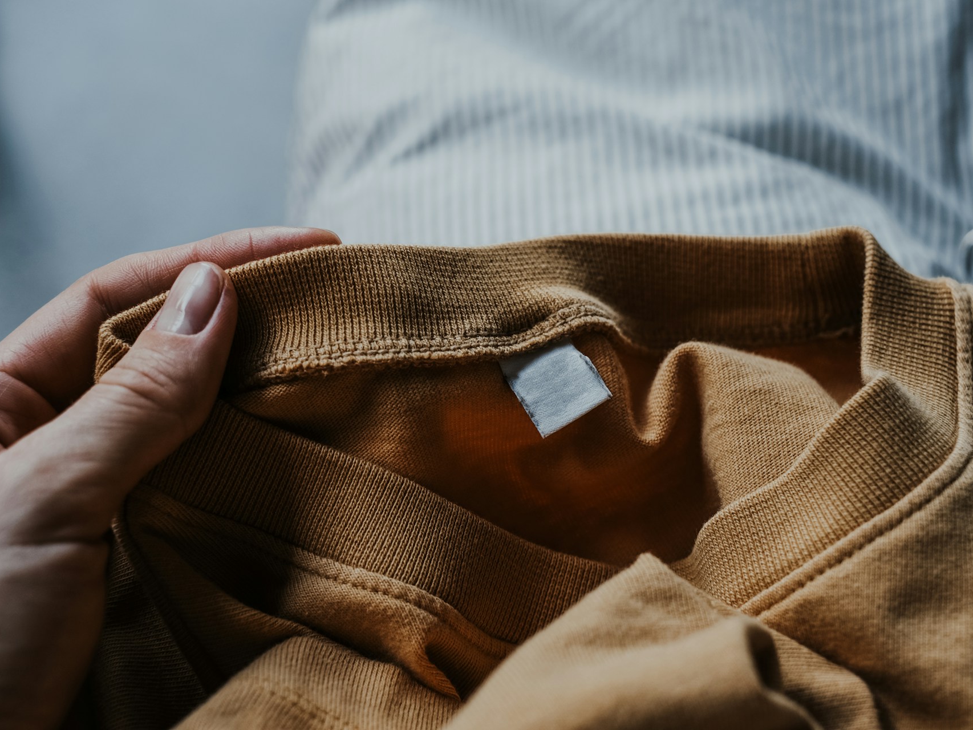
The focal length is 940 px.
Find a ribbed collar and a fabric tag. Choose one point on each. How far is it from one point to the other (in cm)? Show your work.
Ribbed collar: at (538, 313), depth ≈ 21.7 cm
Fabric tag: at (555, 384), depth ≈ 21.0 cm
Gap across the image ≈ 1.7 cm
Depth gap = 21.7 - 21.0 = 0.7 cm
Distance = sqrt(gap across the image^2 + depth gap^2) = sqrt(1.7^2 + 0.7^2) = 1.8 cm
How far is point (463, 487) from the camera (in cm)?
21.7
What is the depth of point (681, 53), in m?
0.29
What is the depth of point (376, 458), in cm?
20.3
